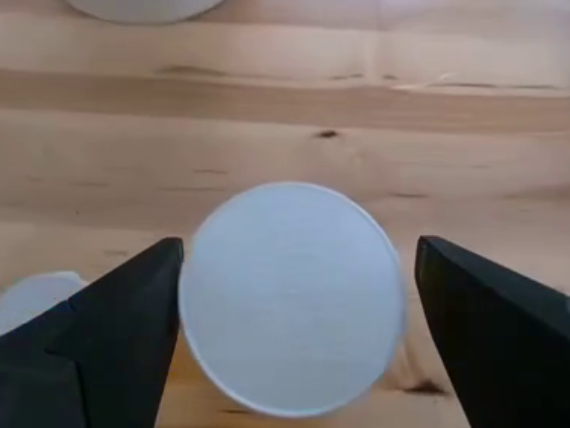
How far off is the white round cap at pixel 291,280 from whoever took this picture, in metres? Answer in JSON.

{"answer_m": 0.094}

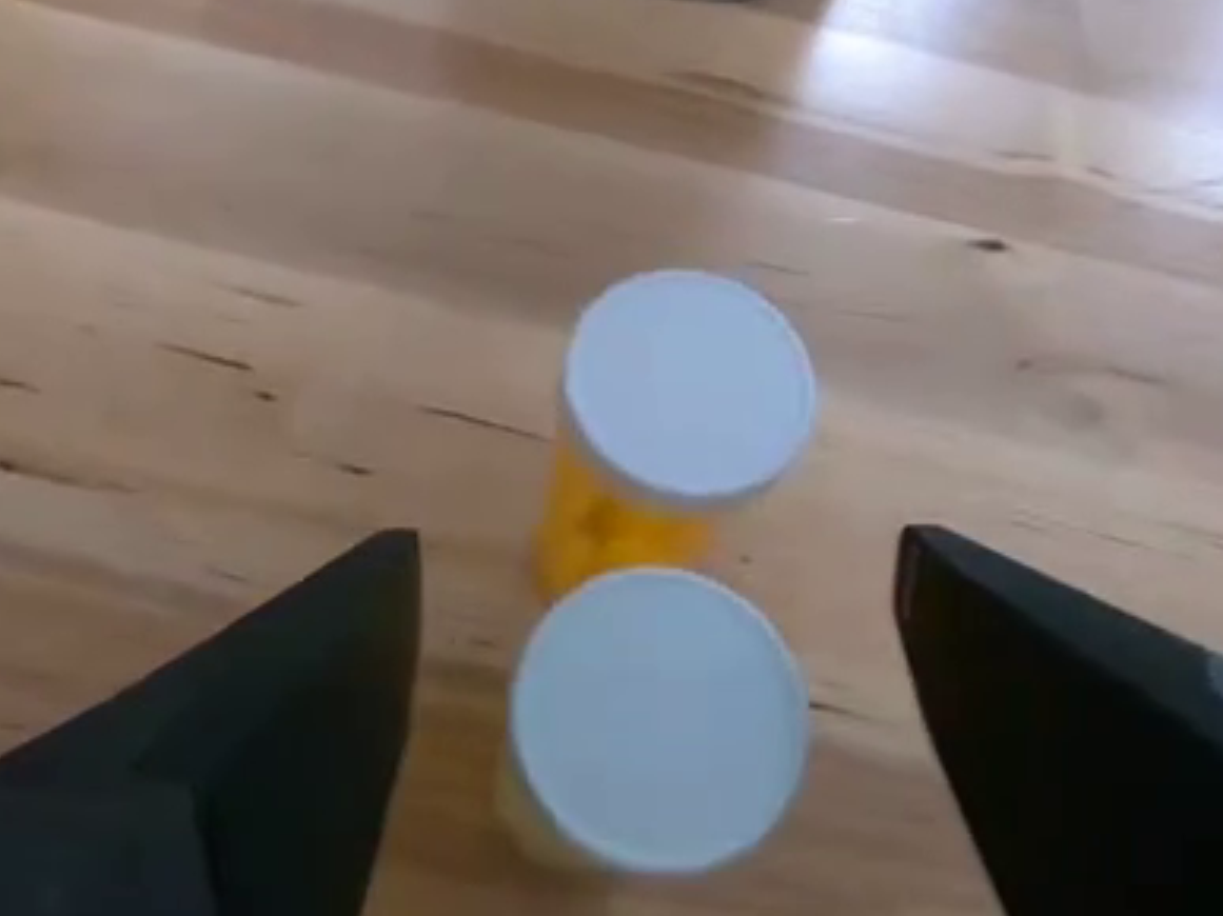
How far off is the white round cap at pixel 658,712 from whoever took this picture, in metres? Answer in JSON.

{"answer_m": 0.089}

